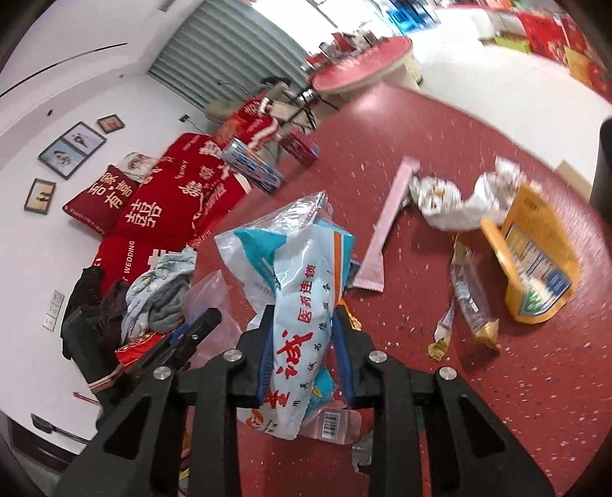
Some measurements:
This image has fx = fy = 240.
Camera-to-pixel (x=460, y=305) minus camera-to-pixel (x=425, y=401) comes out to 93 mm.
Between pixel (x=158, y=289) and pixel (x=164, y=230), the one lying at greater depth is pixel (x=164, y=230).
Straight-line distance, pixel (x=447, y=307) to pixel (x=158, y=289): 846 mm.
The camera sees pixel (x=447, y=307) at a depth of 168 mm.
